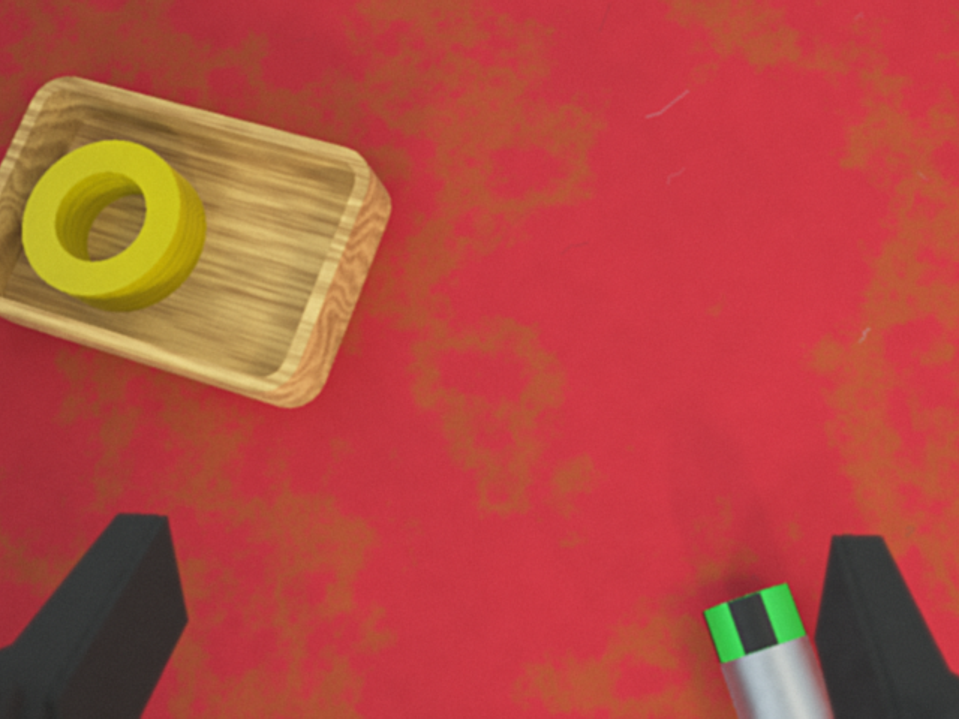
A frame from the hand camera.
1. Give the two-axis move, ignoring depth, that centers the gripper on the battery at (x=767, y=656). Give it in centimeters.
5.9 cm right and 11.5 cm down
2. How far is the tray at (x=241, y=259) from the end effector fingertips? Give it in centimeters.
Roughly 25.3 cm
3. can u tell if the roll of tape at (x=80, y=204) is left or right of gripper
Left
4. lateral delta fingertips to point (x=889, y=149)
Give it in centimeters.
10.8 cm right
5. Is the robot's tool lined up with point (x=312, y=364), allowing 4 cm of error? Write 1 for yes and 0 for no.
0
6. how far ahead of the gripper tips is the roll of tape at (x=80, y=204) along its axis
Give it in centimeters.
Roughly 23.2 cm
